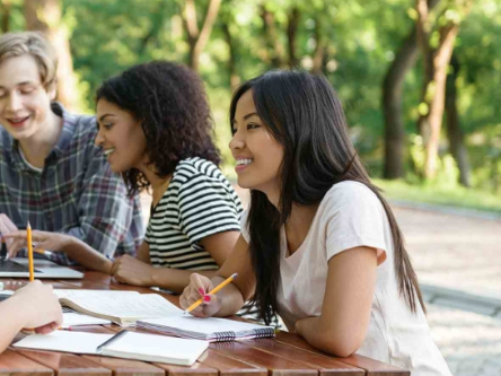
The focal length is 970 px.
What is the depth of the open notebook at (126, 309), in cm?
269.5
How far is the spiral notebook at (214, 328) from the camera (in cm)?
241.6
